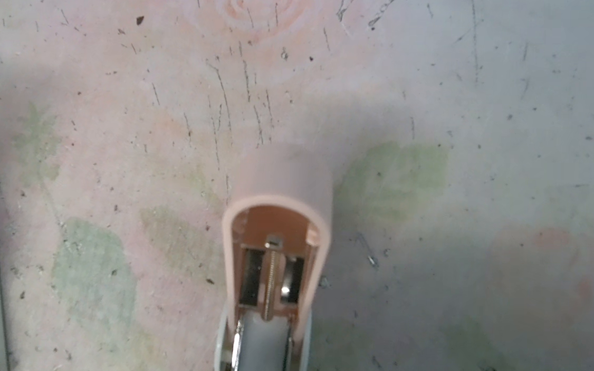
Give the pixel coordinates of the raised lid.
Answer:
[281, 188]

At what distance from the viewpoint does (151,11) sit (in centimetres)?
15.4

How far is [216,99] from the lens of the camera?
146mm

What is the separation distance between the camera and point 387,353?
126 mm

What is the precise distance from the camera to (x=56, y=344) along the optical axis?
0.392ft

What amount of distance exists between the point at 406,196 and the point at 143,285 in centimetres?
10.4

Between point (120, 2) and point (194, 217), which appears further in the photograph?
point (120, 2)

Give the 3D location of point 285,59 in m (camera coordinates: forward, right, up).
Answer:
(0.151, -0.006, 0.048)

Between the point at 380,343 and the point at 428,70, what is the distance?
0.328 feet

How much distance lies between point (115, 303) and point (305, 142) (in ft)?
0.305

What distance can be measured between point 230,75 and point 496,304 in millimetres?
127

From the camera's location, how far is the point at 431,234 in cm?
13.7

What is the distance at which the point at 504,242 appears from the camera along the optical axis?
138mm

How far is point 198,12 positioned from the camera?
0.508ft

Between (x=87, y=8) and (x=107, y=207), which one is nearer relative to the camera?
(x=107, y=207)

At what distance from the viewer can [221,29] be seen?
15.3cm

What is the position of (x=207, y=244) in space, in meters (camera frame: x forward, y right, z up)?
(0.131, -0.034, -0.022)
